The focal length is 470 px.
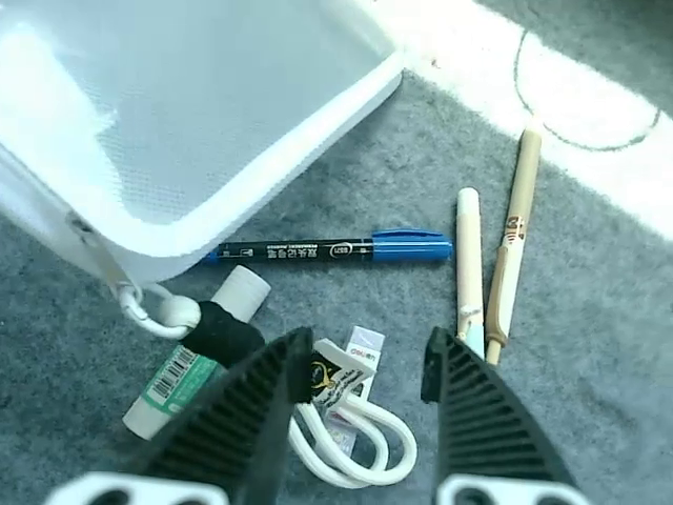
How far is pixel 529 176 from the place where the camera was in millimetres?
256

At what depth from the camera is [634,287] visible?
0.252m

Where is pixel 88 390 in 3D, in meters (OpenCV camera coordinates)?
(-0.116, 0.061, 0.212)

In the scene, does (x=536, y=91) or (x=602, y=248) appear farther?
(x=536, y=91)

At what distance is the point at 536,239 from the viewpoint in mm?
255

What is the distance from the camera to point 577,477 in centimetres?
22.2

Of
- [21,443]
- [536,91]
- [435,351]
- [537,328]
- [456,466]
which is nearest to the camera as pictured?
[456,466]

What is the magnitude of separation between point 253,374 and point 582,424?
0.623 ft

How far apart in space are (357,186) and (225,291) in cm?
8.9

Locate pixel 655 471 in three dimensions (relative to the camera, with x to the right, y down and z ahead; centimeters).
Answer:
(14.7, 10.5, 22.6)

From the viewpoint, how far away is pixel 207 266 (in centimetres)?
23.3

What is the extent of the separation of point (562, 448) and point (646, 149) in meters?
0.178

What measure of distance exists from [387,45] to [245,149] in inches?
4.29

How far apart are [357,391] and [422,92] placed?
0.173 metres

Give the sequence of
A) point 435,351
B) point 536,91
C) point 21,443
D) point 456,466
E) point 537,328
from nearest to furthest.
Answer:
point 456,466 < point 435,351 < point 21,443 < point 537,328 < point 536,91

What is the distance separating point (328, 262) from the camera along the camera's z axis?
240 millimetres

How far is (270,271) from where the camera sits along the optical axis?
0.235 metres

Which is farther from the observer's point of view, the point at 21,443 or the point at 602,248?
the point at 602,248

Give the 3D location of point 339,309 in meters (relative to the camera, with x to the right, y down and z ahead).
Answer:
(-0.005, 0.028, 0.234)

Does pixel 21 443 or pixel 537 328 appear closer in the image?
pixel 21 443

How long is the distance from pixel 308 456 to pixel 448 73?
0.727ft

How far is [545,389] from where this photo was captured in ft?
0.762

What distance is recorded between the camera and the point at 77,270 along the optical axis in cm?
22.7
